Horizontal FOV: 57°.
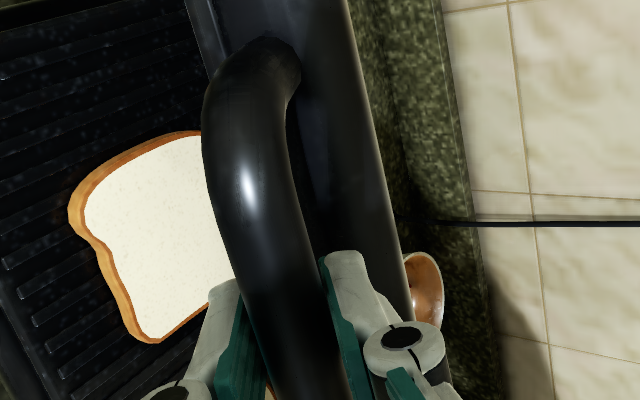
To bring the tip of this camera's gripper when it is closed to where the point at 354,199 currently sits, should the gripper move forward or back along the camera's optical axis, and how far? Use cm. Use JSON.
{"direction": "forward", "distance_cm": 4.1}

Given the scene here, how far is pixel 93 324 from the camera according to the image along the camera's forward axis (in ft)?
1.132

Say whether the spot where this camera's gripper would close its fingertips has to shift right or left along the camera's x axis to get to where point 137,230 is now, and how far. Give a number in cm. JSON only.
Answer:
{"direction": "left", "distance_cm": 10.0}

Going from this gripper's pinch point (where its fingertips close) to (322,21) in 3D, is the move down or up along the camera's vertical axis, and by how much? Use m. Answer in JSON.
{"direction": "up", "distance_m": 0.092}

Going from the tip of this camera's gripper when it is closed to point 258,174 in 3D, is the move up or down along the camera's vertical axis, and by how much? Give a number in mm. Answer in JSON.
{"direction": "up", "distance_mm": 42}

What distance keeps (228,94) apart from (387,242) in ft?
0.327

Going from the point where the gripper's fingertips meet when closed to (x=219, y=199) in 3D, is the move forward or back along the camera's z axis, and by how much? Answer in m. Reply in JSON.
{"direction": "back", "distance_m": 0.026}

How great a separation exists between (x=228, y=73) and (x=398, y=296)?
11.8cm

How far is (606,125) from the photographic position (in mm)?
561

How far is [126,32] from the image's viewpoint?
1.145 feet

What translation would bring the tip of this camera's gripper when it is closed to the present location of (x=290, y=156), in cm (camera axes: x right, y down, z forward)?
(-0.3, -5.1, 3.4)

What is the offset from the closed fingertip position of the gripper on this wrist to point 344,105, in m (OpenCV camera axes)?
(0.015, -0.068, 0.029)

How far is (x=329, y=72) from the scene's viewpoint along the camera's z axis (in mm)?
193

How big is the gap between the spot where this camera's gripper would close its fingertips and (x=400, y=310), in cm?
7.4

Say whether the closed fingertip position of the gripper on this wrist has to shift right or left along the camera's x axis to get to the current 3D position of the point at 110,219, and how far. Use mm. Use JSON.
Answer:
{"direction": "left", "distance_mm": 111}

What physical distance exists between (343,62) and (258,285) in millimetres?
84

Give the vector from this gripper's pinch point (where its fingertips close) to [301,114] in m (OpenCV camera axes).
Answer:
(0.001, -0.064, 0.027)

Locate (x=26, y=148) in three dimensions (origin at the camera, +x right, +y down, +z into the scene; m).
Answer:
(-0.155, -0.027, 0.312)

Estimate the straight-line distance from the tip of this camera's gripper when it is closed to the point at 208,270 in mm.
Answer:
232

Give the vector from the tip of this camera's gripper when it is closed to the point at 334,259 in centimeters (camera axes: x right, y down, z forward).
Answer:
(1.1, -1.9, 0.5)
